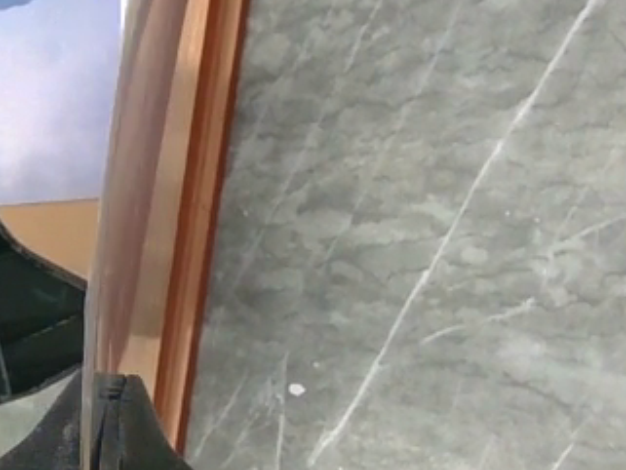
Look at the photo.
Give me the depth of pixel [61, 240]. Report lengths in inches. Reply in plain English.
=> Depth: 18.0 inches.
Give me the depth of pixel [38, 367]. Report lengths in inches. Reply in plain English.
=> Depth: 13.6 inches.
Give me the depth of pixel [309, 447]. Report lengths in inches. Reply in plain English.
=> Depth: 14.5 inches.
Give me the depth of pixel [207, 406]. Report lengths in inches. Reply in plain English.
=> Depth: 15.8 inches.
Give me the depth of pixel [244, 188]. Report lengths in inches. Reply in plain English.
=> Depth: 15.3 inches.
